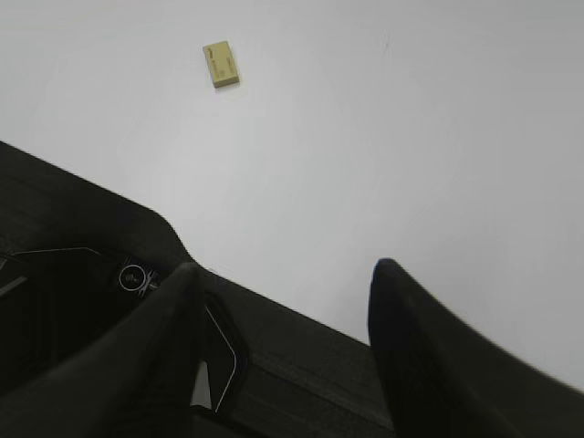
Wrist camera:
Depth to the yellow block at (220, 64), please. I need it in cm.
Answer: Approx. 36.1 cm
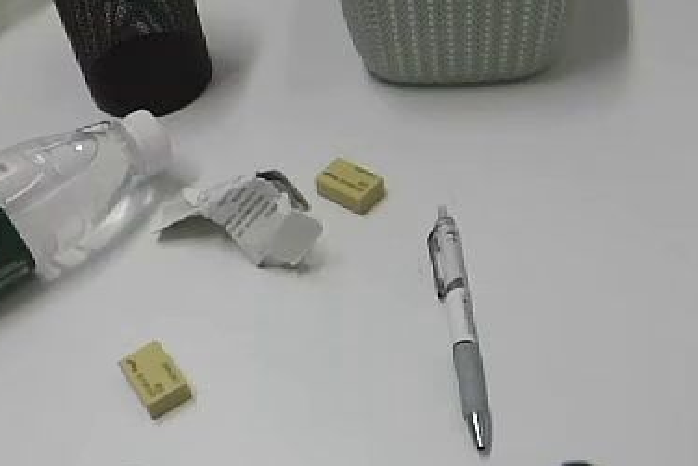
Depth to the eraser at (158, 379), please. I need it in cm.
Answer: Approx. 41.8 cm
